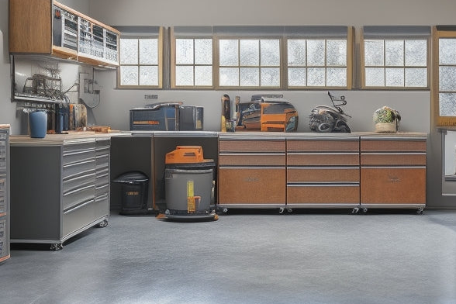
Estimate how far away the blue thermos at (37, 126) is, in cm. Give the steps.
Edge pixels: (38, 110), (38, 138)
True size across the line of sight ≈ 25.6 cm
Apparent size = 138 − 110 = 28 px
Focal length ≈ 560 px
Distance from the camera = focal length × true size ÷ apparent size = 560 × 25.6 ÷ 28 = 512.0 cm
